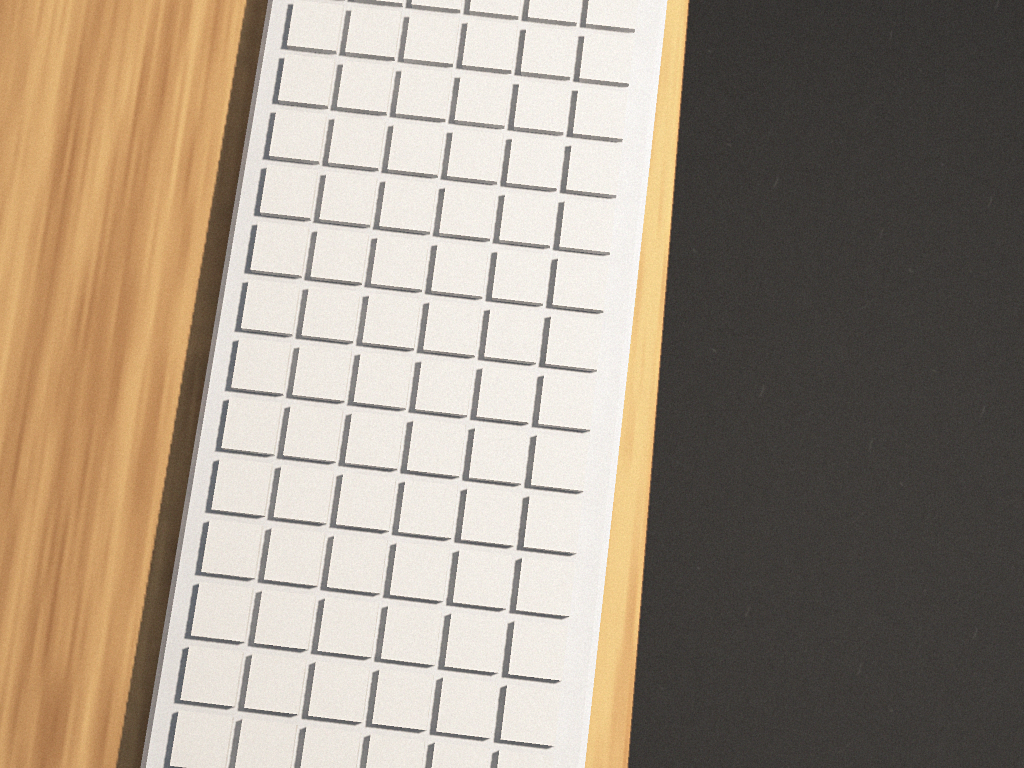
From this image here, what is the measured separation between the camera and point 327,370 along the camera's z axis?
503 millimetres

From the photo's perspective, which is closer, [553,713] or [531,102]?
[553,713]

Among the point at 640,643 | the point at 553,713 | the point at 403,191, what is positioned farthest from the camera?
the point at 640,643

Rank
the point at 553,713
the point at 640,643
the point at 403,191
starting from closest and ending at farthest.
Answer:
the point at 553,713, the point at 403,191, the point at 640,643

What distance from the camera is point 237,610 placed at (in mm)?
487

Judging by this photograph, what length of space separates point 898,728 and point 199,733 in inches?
36.66

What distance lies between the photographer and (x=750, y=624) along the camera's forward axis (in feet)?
4.334

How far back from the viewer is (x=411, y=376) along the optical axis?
506mm

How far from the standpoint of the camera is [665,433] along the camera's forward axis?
1356mm

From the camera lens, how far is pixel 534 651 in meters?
0.484

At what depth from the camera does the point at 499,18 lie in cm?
53.3

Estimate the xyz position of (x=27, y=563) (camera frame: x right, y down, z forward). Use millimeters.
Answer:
(-150, 56, 507)

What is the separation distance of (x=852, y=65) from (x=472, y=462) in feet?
3.369

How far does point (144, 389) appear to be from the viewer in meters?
0.520

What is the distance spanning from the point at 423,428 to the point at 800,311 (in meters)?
0.923

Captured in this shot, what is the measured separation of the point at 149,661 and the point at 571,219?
189 millimetres

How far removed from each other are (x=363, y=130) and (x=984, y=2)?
41.81 inches

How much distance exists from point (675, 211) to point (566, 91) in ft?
2.905

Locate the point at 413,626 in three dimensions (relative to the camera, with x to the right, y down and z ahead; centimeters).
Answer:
(-2.9, 7.2, 48.6)

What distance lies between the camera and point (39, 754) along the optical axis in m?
0.495

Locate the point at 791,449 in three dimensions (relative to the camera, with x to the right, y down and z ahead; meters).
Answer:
(0.231, 0.054, 1.353)

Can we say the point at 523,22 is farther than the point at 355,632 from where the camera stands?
Yes
